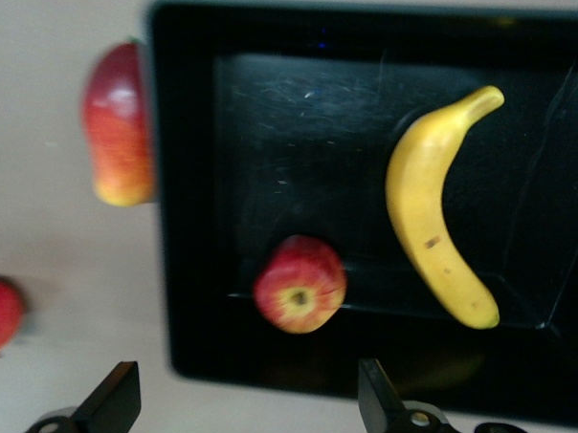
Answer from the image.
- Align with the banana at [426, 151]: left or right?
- right
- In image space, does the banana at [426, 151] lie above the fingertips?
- yes
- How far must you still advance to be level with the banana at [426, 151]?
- roughly 9.8 cm
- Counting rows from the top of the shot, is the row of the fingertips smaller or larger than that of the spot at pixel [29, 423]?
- smaller
